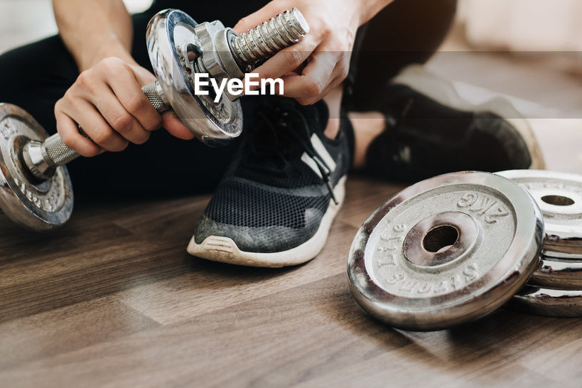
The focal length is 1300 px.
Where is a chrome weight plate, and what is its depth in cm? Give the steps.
Position in the image: (445, 251)
Endpoints: (351, 290), (539, 212)
Size in the image = sqrt((539 - 351)**2 + (290 - 212)**2) = 204 px
Actual size ~ 14.8 cm
Depth = focal length * actual size / size in the image = 1300 * 14.8 / 204 = 94.3 cm
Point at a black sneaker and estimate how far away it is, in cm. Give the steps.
Position in the image: (448, 133)
Endpoints: (386, 128), (539, 144)
Size in the image = sqrt((539 - 386)**2 + (144 - 128)**2) = 154 px
Actual size ~ 14.4 cm
Depth = focal length * actual size / size in the image = 1300 * 14.4 / 154 = 121.6 cm
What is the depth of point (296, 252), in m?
1.032
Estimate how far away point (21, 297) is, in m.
0.975
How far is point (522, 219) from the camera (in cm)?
93.6
